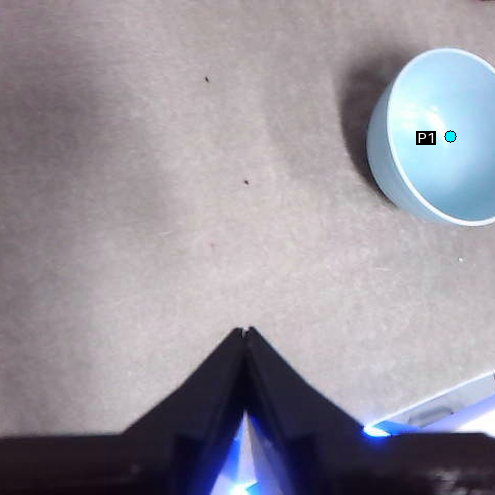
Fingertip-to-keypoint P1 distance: 0.31 m.
